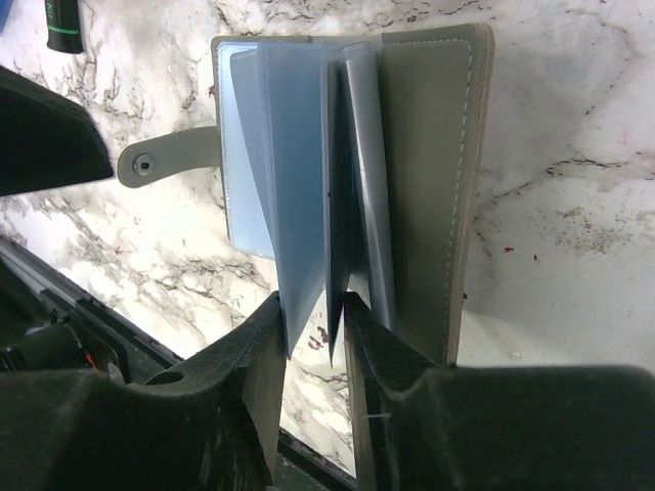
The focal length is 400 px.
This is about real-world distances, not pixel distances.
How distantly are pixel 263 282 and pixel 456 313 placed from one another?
5.53 inches

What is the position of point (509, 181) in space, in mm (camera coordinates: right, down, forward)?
(58, -22, 131)

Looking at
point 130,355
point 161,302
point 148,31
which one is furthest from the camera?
point 130,355

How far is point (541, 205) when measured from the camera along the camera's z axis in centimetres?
12.7

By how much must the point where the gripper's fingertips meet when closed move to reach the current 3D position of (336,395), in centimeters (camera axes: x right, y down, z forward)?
(0.9, 6.2, 7.4)

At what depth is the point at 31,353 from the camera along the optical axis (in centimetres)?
41.7

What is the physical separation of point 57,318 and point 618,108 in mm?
577

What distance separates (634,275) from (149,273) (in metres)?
0.306

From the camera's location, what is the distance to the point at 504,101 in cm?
12.4

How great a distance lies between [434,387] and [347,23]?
0.485 ft

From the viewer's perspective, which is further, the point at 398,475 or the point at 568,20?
the point at 568,20

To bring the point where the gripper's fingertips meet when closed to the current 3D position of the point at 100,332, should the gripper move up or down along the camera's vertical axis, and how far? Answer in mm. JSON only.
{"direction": "down", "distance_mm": 71}

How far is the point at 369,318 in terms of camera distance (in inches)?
4.46

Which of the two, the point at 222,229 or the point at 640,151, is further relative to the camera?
the point at 222,229

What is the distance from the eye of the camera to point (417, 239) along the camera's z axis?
11.0 centimetres

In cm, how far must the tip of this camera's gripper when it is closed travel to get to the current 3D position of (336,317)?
2.5

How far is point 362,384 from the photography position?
0.227ft

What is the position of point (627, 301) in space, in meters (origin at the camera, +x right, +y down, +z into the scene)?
(0.091, 0.016, 0.121)

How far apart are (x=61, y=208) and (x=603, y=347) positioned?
0.444 metres

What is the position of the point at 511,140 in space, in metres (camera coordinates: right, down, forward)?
(0.057, -0.034, 0.127)

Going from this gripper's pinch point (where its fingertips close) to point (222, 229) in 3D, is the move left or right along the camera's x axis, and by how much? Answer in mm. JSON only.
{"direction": "left", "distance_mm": 58}

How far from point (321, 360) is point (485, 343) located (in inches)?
3.74

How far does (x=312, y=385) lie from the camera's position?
0.765 feet

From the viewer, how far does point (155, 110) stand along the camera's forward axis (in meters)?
0.239

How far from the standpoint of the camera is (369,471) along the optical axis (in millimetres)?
67

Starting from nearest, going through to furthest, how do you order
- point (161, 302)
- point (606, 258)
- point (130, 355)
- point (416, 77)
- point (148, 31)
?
point (416, 77) → point (606, 258) → point (148, 31) → point (161, 302) → point (130, 355)
